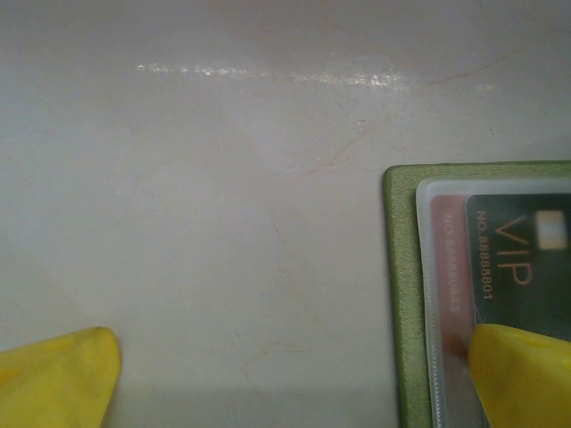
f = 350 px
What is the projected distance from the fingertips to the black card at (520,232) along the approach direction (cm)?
2 cm
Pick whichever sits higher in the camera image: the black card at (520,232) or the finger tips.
The black card at (520,232)
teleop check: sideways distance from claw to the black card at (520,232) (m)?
Right: 0.07 m
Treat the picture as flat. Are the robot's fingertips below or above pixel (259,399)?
Above
